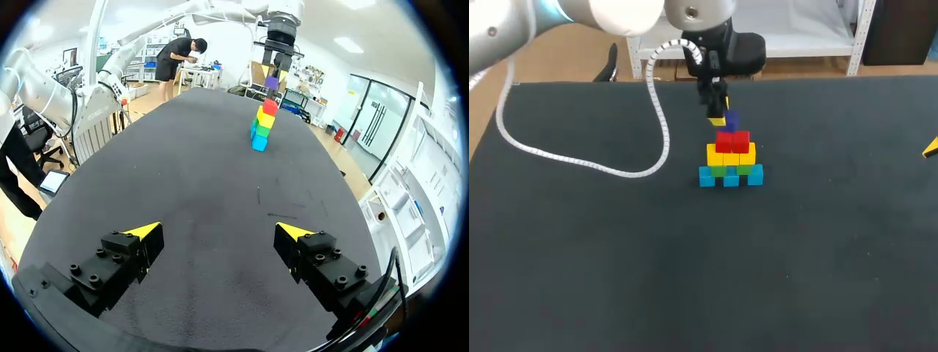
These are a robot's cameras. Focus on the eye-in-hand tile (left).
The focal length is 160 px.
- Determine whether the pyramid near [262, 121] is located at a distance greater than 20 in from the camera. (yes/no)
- no
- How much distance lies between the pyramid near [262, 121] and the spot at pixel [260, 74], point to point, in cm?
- Somewhere around 372.6 cm.
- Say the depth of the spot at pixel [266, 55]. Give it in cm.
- Around 31.1 cm.
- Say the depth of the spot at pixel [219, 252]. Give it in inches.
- It's roughly 6.8 in from the lens.
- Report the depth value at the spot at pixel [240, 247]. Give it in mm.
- It's 185 mm away.
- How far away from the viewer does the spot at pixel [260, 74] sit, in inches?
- 126.7 in or so.
